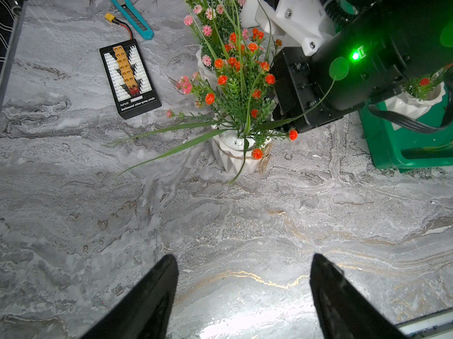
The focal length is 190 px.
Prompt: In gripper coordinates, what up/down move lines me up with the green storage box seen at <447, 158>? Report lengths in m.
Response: down by 0.04

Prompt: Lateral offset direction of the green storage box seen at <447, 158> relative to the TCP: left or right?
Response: right

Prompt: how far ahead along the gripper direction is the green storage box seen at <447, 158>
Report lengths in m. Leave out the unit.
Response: 0.19

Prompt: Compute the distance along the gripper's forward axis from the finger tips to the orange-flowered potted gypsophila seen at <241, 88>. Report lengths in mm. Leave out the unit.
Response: 128

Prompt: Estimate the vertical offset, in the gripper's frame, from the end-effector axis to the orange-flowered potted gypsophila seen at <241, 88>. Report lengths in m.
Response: up by 0.06

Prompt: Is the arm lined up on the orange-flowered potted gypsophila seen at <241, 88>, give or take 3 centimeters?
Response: no

